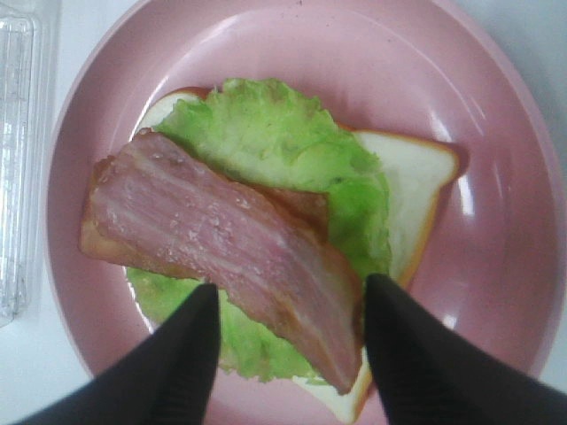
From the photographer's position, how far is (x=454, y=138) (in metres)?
0.157

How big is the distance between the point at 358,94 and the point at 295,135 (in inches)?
1.29

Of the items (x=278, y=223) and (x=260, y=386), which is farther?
(x=260, y=386)

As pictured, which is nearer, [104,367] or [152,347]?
[152,347]

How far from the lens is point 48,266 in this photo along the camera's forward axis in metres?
0.201

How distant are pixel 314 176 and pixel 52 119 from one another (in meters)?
0.162

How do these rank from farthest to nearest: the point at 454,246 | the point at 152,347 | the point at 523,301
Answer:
the point at 454,246, the point at 523,301, the point at 152,347

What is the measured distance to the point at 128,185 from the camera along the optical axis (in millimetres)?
183

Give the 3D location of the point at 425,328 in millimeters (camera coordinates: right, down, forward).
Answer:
(28, 26, 90)

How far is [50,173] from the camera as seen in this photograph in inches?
7.92

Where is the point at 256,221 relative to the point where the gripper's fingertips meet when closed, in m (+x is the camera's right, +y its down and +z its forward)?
(-0.010, -0.023, 0.034)

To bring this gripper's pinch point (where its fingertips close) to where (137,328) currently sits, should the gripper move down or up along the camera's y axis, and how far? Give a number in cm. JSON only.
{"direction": "down", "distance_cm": 3.2}

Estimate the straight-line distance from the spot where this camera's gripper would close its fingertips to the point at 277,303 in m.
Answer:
0.023

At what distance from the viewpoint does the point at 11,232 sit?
25.5 cm

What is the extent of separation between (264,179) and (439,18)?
7.9 cm

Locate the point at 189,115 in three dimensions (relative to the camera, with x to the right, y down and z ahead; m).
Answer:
(-0.038, -0.033, 0.179)

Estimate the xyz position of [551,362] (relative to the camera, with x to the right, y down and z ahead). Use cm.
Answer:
(9.6, 5.9, 16.0)

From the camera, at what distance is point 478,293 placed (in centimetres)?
15.5

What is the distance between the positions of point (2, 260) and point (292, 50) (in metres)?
0.207

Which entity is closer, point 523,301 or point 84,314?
point 523,301

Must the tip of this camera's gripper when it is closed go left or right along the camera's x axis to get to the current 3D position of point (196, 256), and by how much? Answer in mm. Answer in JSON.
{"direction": "left", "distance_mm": 33}

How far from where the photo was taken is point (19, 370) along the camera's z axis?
0.858 ft

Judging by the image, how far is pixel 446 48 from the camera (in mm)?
147

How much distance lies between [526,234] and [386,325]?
74 millimetres

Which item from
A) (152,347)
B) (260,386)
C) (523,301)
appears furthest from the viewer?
(260,386)

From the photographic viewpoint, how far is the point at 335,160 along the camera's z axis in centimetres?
15.5

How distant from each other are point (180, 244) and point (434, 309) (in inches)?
3.90
